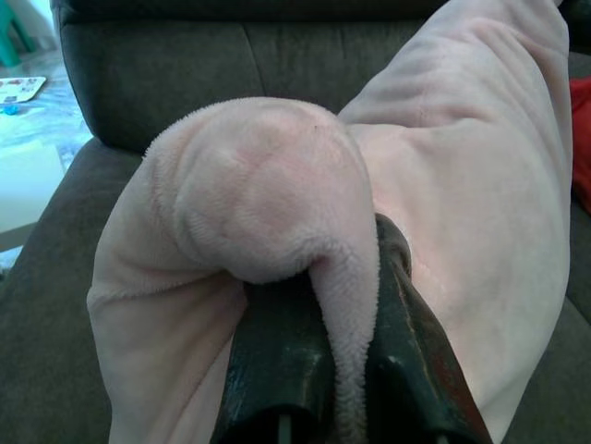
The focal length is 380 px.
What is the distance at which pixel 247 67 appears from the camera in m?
0.586

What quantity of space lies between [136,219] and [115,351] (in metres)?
0.048

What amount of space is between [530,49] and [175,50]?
48.8 cm

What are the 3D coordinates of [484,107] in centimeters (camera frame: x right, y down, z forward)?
(7.8, -4.6, 15.6)

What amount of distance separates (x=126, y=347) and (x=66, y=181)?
1.833ft

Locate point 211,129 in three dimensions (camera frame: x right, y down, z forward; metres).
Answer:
(-0.016, -0.016, 0.068)

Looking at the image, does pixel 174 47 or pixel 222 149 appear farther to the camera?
pixel 174 47

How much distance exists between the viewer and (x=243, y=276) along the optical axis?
6.3 centimetres

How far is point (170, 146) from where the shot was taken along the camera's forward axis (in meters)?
0.072

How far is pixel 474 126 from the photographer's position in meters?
0.145

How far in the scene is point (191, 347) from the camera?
0.105 m

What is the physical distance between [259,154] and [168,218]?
0.078ft

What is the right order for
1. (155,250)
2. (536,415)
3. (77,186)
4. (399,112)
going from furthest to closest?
(77,186) → (536,415) → (399,112) → (155,250)

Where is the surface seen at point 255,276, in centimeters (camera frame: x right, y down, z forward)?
(-0.7, 1.0, 6.1)

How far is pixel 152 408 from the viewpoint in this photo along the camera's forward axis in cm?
10.4

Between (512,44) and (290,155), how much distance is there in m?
0.209

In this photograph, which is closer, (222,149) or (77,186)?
(222,149)

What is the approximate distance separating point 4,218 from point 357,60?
2.611ft

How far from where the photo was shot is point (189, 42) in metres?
0.561

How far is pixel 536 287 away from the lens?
0.120m

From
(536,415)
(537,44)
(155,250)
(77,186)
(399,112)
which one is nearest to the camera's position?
(155,250)

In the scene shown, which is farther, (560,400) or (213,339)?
(560,400)

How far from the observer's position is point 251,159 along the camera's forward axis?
6.2 cm
